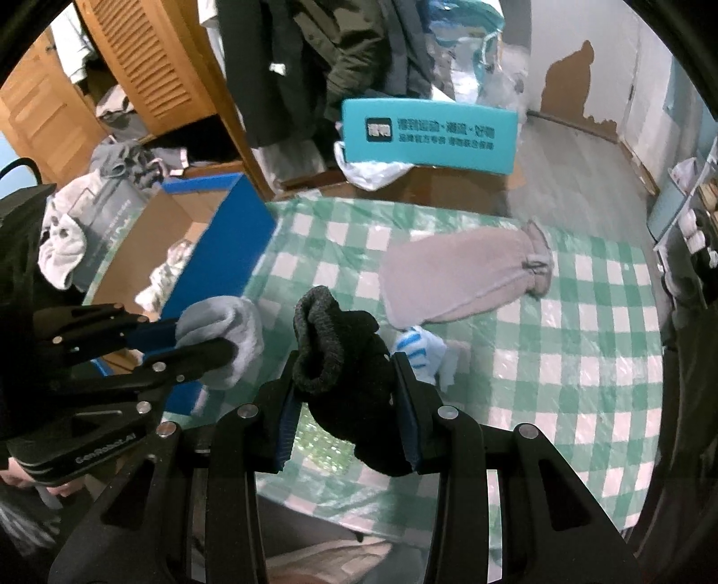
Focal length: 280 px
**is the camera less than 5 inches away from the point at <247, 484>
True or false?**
True

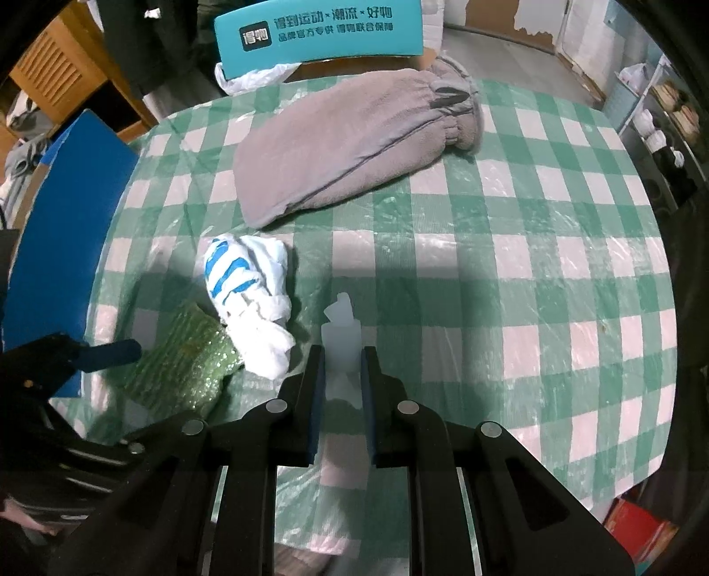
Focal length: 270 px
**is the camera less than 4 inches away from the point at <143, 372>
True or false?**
False

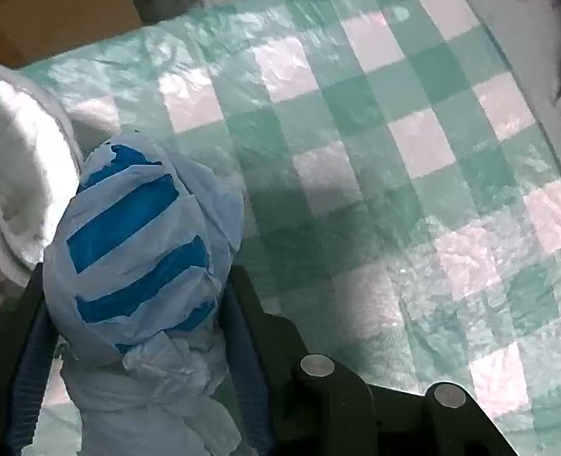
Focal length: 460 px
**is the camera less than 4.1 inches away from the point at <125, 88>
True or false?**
False

